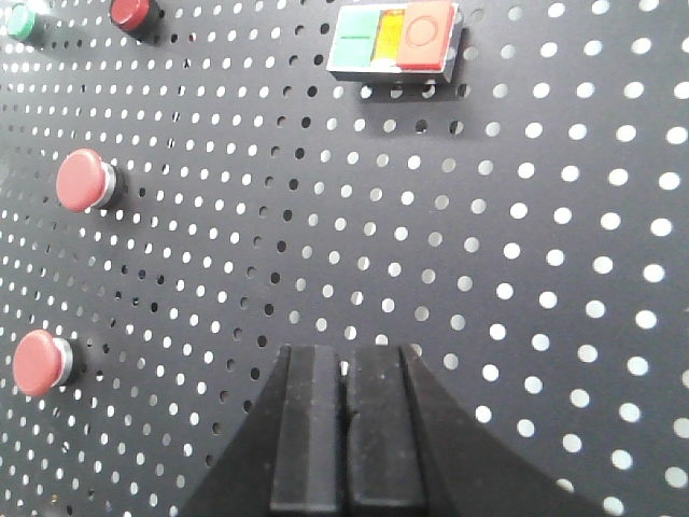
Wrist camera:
in the picture how much farther away the point at (210, 66) is than the green-yellow-red switch box @ (392, 40)
[metres] A rough figure will do.
0.06
What is the distance between the camera and the point at (124, 471), in metres? A rough figure will do.
0.30
How far would I have to move to get from the green-yellow-red switch box @ (392, 40) to the point at (556, 288) in a straight line, in metres? A rough figure will do.
0.13
Let me know the depth of the point at (32, 166). [metres] A rough figure will do.
0.38
Checking: how far is the point at (550, 248) from my camera right now, in metres? A rough figure will do.
0.20
